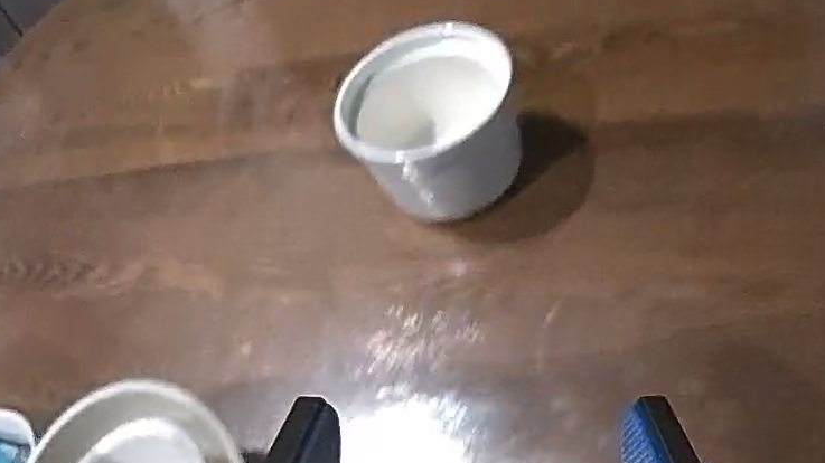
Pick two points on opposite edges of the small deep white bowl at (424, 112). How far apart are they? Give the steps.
Real span ≈ 9.8 cm
Opposite edges: (417, 27), (434, 221)
Apparent span = √((434 - 417)² + (221 - 27)²) = 195 px
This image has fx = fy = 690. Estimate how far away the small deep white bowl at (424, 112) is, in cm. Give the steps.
Depth = focal length · real span / apparent span = 690 · 9.8 / 195 = 34.7 cm
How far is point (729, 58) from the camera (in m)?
0.361
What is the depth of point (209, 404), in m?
0.321
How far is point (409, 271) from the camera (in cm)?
33.6
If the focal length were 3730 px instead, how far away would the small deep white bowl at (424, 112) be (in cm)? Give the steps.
Depth = focal length · real span / apparent span = 3730 · 9.8 / 195 = 187.5 cm
